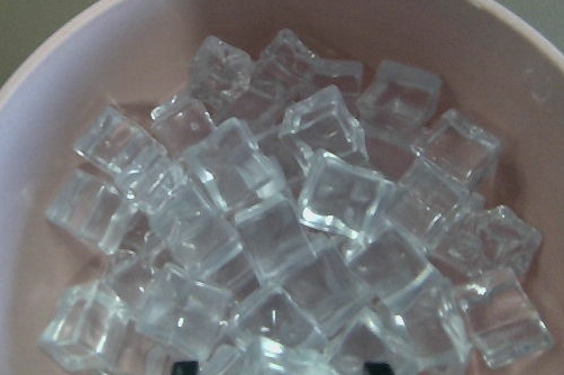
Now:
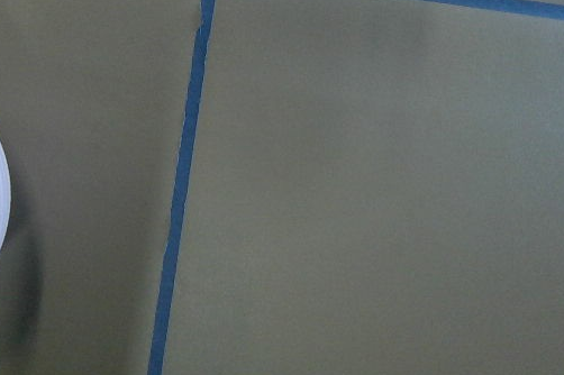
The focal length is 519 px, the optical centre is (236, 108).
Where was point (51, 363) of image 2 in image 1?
out of view
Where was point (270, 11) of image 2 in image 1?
out of view
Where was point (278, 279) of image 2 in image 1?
out of view
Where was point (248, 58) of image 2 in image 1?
out of view
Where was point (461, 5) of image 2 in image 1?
out of view
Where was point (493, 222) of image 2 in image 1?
out of view
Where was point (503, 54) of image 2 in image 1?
out of view
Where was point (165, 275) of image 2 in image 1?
out of view
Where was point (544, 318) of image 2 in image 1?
out of view
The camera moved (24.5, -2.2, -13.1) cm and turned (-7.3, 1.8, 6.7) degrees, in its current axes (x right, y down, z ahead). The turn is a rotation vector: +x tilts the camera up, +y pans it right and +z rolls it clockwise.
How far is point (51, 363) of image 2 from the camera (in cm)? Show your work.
Match in image 1: out of view, so can't triangulate
Depth by eye: about 37.3 cm
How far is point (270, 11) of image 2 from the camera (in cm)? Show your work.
Match in image 1: out of view, so can't triangulate
Depth by eye: about 36.5 cm
